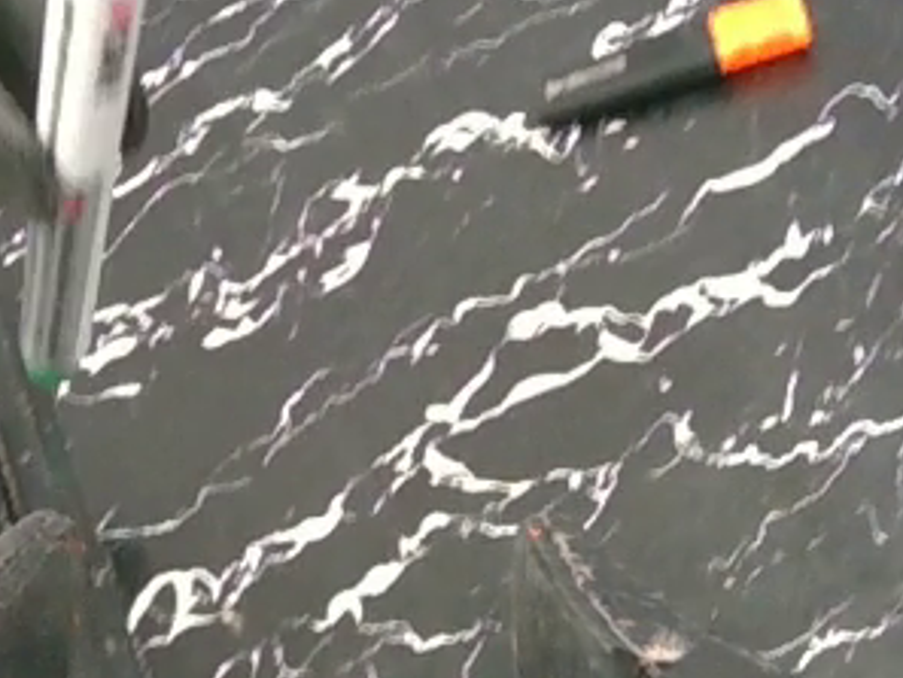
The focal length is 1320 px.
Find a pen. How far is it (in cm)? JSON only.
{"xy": [755, 28], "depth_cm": 49.6}
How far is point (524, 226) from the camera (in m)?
0.509
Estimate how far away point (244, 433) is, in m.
0.509
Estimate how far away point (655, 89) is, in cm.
51.1
